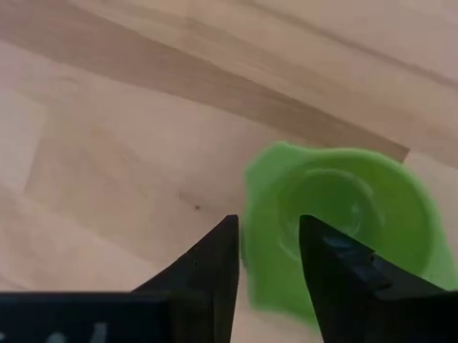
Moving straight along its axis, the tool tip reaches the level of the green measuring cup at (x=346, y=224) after 1.8 cm.
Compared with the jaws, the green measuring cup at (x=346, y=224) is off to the right.
